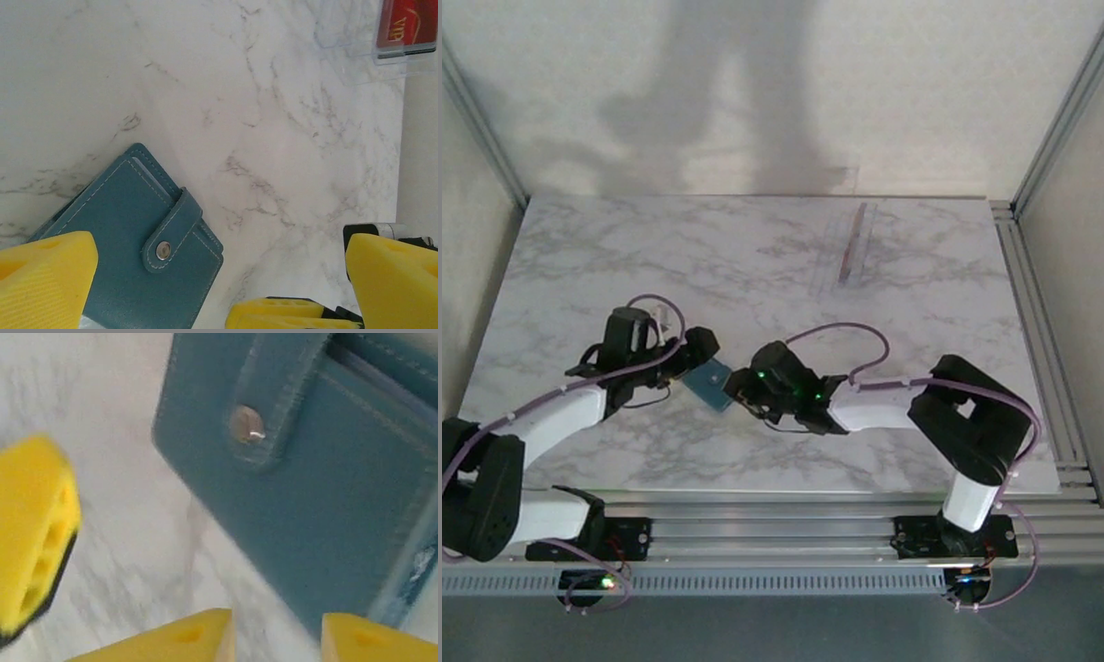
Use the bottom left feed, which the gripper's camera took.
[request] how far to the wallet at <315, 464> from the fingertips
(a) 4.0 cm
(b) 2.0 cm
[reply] a
